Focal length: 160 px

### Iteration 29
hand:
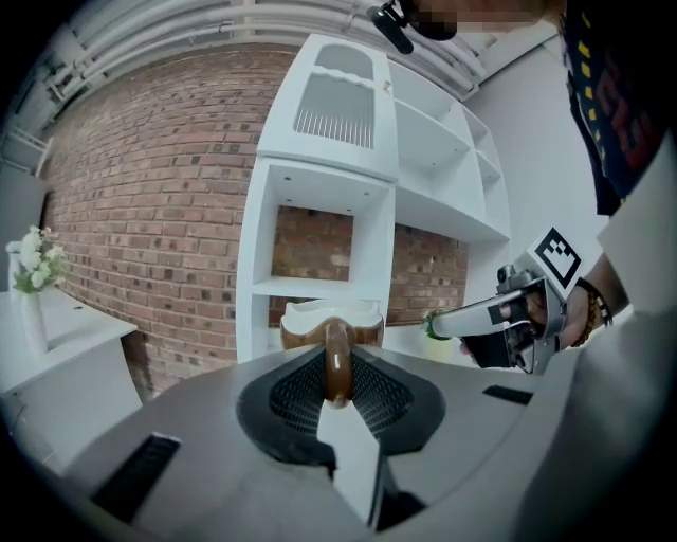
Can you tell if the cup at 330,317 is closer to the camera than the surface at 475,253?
yes

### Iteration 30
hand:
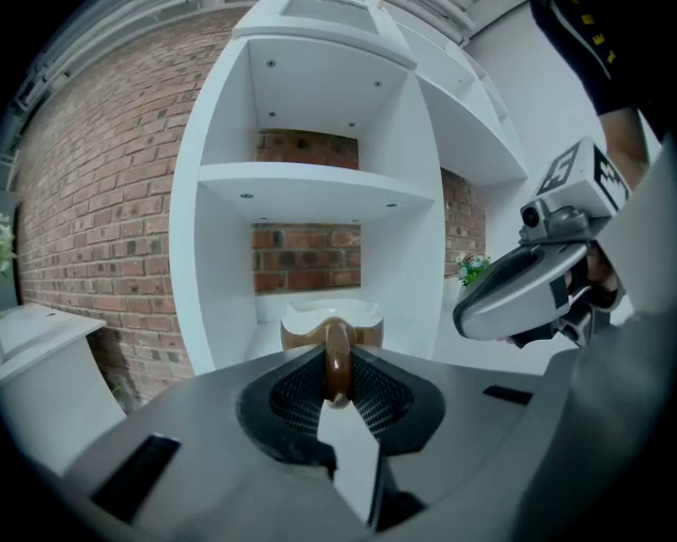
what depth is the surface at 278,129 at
37.3 centimetres
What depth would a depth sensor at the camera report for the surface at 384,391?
6.6 centimetres

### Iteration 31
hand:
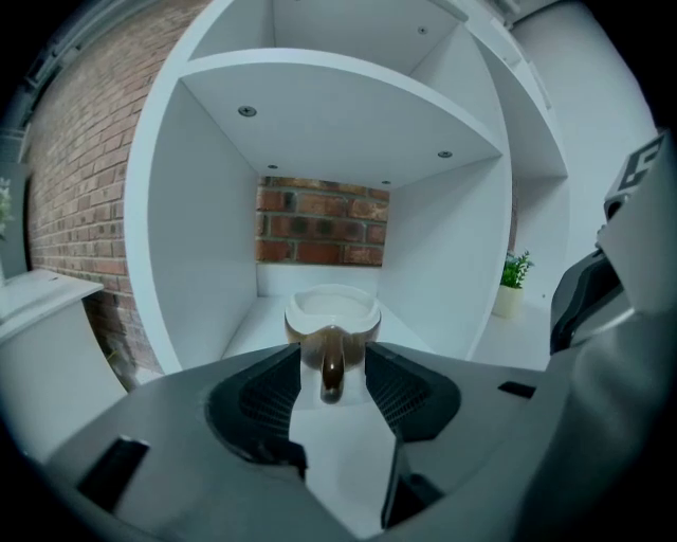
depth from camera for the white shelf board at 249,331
18.7 centimetres
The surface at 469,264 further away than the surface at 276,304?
no
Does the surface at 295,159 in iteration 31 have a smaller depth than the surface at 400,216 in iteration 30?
yes
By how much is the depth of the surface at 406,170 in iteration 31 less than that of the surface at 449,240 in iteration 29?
60.7 centimetres
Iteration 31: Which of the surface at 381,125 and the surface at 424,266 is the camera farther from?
the surface at 424,266
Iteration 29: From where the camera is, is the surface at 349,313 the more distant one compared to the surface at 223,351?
no
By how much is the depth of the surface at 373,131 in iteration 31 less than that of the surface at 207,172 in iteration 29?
34.3 centimetres
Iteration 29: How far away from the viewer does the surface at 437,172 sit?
60.3 centimetres
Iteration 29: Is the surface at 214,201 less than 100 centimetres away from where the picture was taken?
yes
